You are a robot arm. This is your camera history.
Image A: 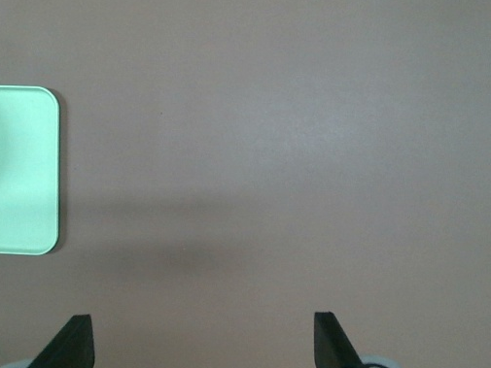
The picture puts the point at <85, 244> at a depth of 59.1 centimetres.
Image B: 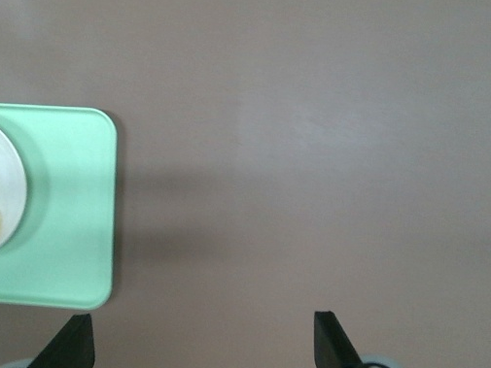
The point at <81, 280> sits 49.4 centimetres from the camera.
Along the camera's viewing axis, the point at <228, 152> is 48.5 centimetres out.
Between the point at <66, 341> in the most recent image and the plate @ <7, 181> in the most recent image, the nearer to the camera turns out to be the point at <66, 341> in the most recent image.
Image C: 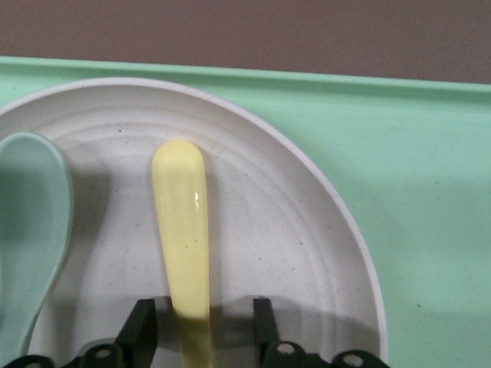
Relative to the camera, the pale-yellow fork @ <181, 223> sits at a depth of 14.8 centimetres.
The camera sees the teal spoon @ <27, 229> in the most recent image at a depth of 14.5 centimetres.
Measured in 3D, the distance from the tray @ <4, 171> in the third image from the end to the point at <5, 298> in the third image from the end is 21.0 centimetres.
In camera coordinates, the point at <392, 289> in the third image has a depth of 16.2 centimetres.
